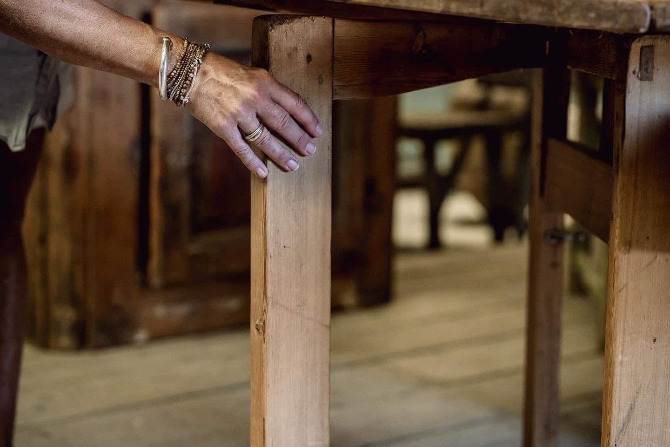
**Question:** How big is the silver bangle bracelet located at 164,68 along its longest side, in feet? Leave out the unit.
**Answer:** 0.2

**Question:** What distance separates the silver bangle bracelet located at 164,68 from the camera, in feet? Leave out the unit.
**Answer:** 4.7

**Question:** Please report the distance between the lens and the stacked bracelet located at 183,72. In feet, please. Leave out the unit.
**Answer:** 4.7

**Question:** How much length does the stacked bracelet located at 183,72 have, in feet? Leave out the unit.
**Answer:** 0.2

